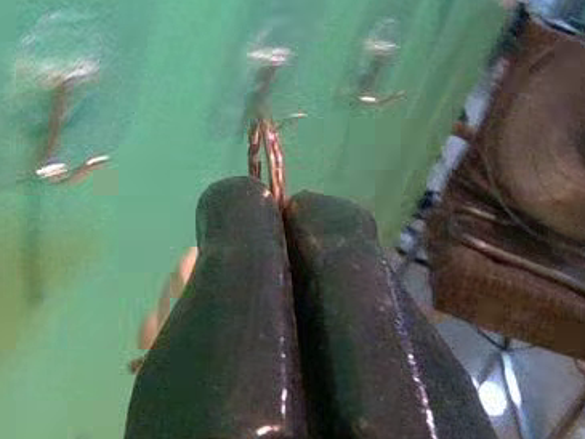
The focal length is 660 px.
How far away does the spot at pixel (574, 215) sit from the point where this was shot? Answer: The depth at the spot at pixel (574, 215) is 97.0 cm.
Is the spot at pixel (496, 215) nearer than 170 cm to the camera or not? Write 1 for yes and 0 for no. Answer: 1
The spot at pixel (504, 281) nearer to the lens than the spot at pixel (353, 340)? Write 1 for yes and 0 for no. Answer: 0
